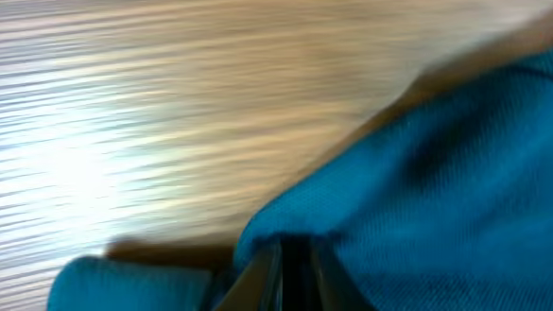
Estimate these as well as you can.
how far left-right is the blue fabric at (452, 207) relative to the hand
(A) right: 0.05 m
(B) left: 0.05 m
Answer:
A
